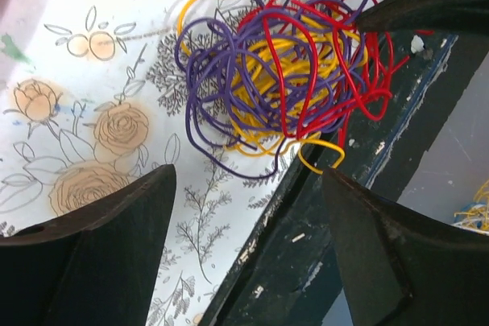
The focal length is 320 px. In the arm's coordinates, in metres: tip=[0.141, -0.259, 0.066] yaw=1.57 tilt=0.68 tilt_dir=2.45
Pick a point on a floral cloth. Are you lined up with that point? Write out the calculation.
Floral cloth: pixel (93, 90)
Where the gripper would land if lowered straight down: (211, 139)
Gap right in the image ≈ -0.059 m
Gap up in the image ≈ 0.036 m
Image right, in the arm's axes = (cos(yaw), sin(yaw)) = (cos(1.57), sin(1.57)) = (0.001, 1.000)
Image up, in the arm's axes = (-sin(yaw), cos(yaw)) = (-1.000, 0.001)
Move = gap right × image right + gap up × image up = -0.059 × (0.001, 1.000) + 0.036 × (-1.000, 0.001) = (-0.036, -0.059) m
Goal = tip + move = (0.141, -0.259) + (-0.036, -0.059) = (0.105, -0.318) m
Distance to move = √((-0.036)² + (-0.059)²) = 0.069 m
Lined up (within 0.02 m)? 0.069 ≥ 0.02, so no
